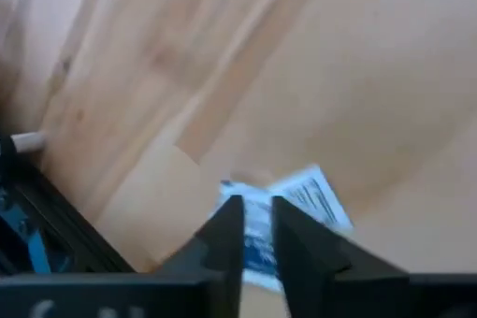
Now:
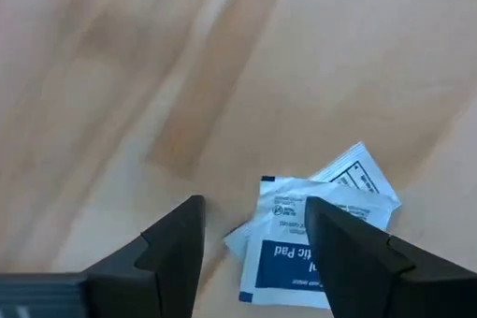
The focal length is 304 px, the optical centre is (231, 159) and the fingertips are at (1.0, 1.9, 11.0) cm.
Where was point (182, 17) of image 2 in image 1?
[210, 56]
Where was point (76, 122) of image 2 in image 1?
[140, 109]
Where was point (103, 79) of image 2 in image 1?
[159, 87]
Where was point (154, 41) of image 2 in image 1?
[191, 70]
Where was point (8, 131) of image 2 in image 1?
[107, 107]
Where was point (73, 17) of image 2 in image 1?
[151, 46]
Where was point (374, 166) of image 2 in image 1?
[329, 189]
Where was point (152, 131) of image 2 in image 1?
[181, 127]
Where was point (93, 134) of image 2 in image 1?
[148, 120]
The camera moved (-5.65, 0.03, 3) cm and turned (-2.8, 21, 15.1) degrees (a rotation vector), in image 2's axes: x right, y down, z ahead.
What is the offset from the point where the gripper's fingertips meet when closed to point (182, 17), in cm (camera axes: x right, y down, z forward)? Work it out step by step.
In image 1: (210, 56)
Lens distortion: small
Corrected for the turn = (210, 56) rotated by (2.8, -21, -15.1) degrees = (56, 52)
Parallax in x = 56 − 182 = -126 px
Pixels from centre = 56 − 231 = -175 px
Depth = (focal length × move right − pixels from centre × move ahead) / parallax = (304 × (-5.65) − (-175) × 3) / (-126) = (-1717.6 − (-525)) / (-126) = -1192.6 / (-126) = 9.5 cm
Right of the camera = (x − centre x) × depth / focal length = (182 − 231) × 9.5 / 304 = -1.5 cm
Down from the camera = (y − centre y) × depth / focal length = (17 − 159) × 9.5 / 304 = -4.4 cm
Offset = (right, down, depth) − fingertips = (-1.5, -4.4, 9.5) − (1.0, 1.9, 11.0) = (-2.5, -6.3, -1.5) cm
If I closed now, would that point be between the fingertips? no
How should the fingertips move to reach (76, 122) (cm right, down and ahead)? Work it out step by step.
In image 1: (140, 109)
Lens distortion: small
Corrected for the turn = (140, 109) rotated by (2.8, -21, -15.1) degrees = (-20, 129)
Parallax in x = -20 − 76 = -96 px
Pixels from centre = -20 − 231 = -251 px
Depth = (focal length × move right − pixels from centre × move ahead) / parallax = (304 × (-5.65) − (-251) × 3) / (-96) = (-1717.6 − (-753)) / (-96) = -964.6 / (-96) = 10.0 cm
Right of the camera = (x − centre x) × depth / focal length = (76 − 231) × 10.0 / 304 = -5.1 cm
Down from the camera = (y − centre y) × depth / focal length = (122 − 159) × 10.0 / 304 = -1.2 cm
Offset = (right, down, depth) − fingertips = (-5.1, -1.2, 10.0) − (1.0, 1.9, 11.0) = (-6.1, -3.1, -1.0) cm
If I closed now, would that point be between the fingertips? no
